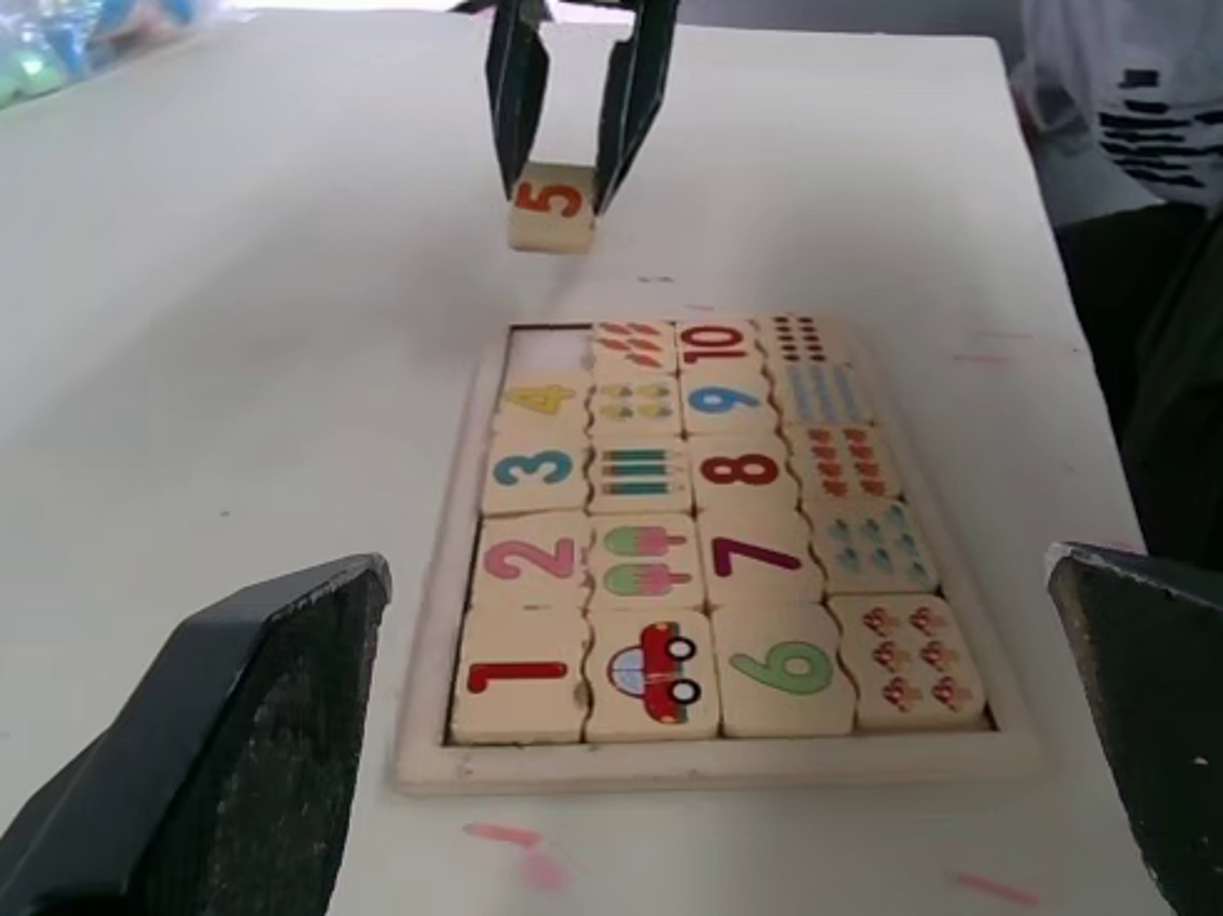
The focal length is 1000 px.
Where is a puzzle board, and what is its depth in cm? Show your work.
Location: (697, 582)
Edges: (433, 561), (952, 545)
Span in pixels = sqrt((952 - 433)^2 + (561 - 545)^2) = 519 px
Physical span: about 13.1 cm
Distance = focal length * physical span / span in pixels = 1000 * 13.1 / 519 = 25.2 cm
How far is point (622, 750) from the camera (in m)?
0.201
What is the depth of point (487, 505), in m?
0.263
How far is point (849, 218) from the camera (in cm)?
43.5
